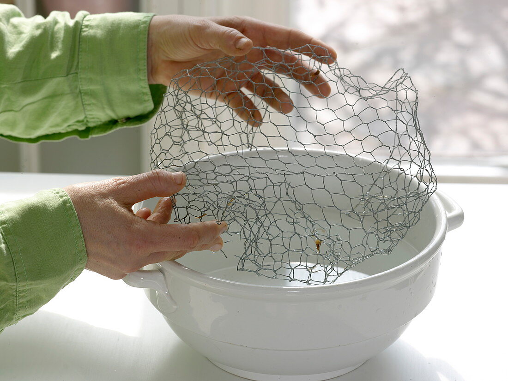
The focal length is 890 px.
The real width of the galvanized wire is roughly two hundred fifty-one millimetres.
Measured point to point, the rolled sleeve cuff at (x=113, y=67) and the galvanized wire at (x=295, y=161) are two hundred millimetres apart.
